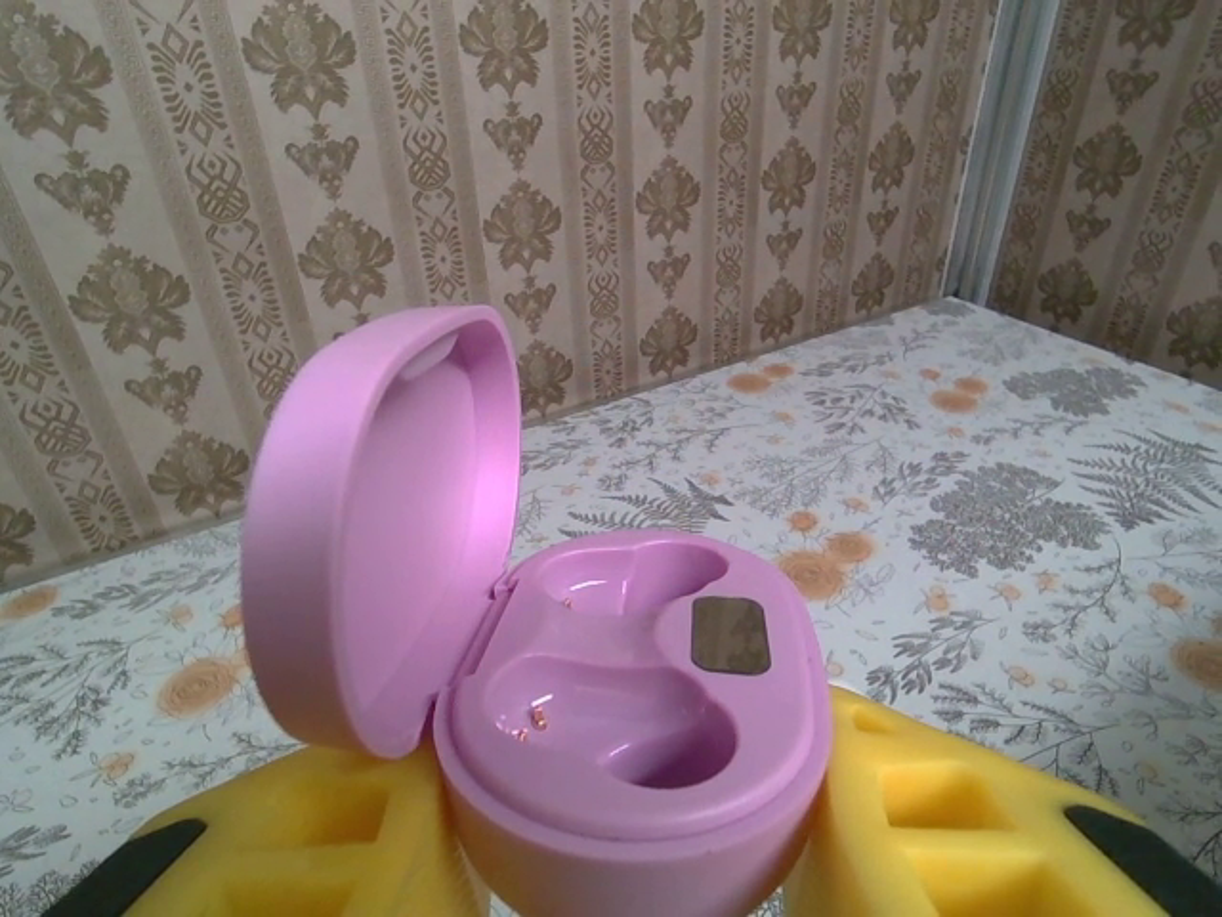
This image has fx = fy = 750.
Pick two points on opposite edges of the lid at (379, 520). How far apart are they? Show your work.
True size ≈ 4.0 cm
Opposite edges: (345, 746), (411, 310)
Size in pixels = sqrt((411 - 345)^2 + (746 - 310)^2) = 441 px
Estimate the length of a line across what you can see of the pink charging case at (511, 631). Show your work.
True size ≈ 5.8 cm
Opposite edges: (275, 415), (781, 878)
Size in pixels = sqrt((781 - 275)^2 + (878 - 415)^2) = 686 px
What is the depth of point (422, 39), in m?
0.504
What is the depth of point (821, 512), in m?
0.531
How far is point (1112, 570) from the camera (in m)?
0.469
